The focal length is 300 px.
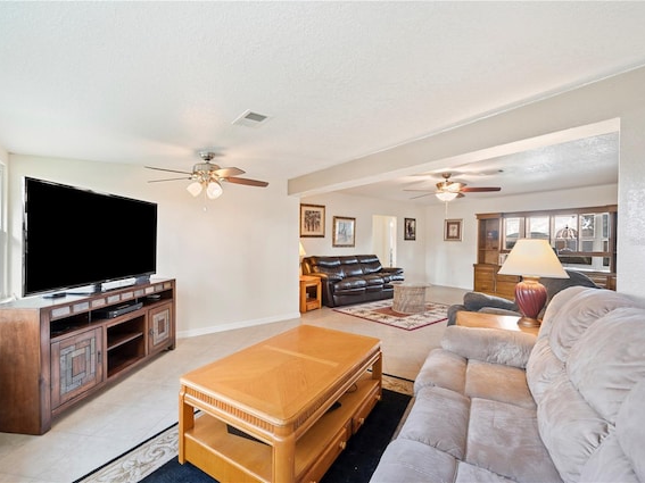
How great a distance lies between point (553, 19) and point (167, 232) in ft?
13.3

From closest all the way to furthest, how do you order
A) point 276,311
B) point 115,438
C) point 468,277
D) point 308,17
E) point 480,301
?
point 308,17 → point 115,438 → point 480,301 → point 276,311 → point 468,277

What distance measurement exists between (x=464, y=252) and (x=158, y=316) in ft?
24.6

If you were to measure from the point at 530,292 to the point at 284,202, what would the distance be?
3.60 meters

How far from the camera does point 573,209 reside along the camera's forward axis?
6.21 m

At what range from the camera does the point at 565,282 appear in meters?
3.37

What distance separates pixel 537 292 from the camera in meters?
2.59

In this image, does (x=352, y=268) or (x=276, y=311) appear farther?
(x=352, y=268)

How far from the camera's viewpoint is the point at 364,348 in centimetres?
232

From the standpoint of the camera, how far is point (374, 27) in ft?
4.62

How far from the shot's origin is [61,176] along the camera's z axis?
3221 mm

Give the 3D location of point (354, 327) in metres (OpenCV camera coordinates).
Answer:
(0.46, 1.30, 4.56)

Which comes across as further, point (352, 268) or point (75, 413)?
point (352, 268)

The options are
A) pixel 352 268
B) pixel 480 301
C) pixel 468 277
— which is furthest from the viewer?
pixel 468 277

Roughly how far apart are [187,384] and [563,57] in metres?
2.75

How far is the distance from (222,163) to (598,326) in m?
3.58

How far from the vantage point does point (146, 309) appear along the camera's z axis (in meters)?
3.00

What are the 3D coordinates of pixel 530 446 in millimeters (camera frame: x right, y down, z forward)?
(849, 840, 1284)

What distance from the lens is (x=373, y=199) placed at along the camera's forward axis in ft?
25.7

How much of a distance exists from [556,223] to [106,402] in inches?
312

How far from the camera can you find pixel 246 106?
7.09 ft

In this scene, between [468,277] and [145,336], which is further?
[468,277]

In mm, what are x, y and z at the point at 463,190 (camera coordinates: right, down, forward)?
(2071, -759, 4573)
